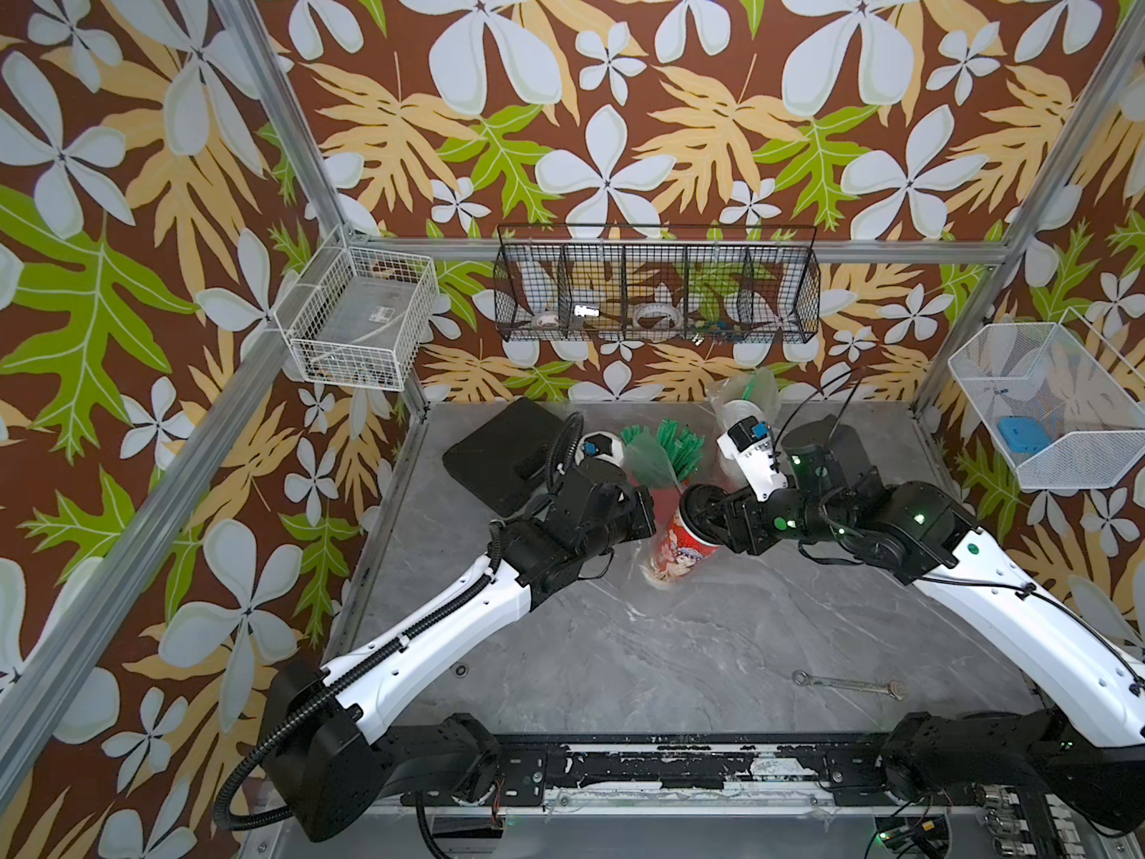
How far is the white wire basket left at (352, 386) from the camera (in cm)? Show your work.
Actual size ≈ 14.6 cm
Edge pixels: (303, 381), (401, 391)
Size in the image = √((401 - 303)² + (391 - 381)²) = 99 px
Focal length ≈ 520 px
Depth = focal length · actual size / size in the image = 520 · 14.6 / 99 = 76.7 cm
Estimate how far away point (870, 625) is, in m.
0.905
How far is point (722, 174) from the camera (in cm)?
86.3
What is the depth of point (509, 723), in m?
0.807
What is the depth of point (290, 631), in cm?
81.5
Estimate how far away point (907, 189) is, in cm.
88.4
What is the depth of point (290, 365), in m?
0.796
